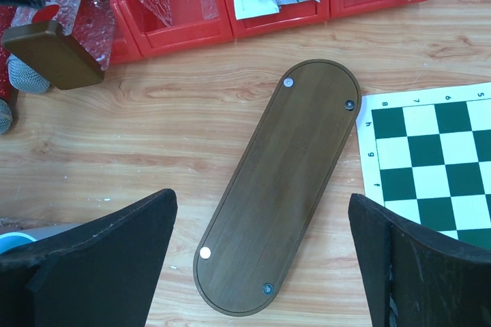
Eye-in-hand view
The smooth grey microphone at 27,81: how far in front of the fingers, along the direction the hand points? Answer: Approx. 240 millimeters.
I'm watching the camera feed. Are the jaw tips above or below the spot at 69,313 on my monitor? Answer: Above.
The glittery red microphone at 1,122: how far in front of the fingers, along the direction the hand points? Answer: Approx. 203 millimeters.
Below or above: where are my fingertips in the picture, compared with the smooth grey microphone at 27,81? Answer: Below.
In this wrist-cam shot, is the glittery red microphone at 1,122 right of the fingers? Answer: no
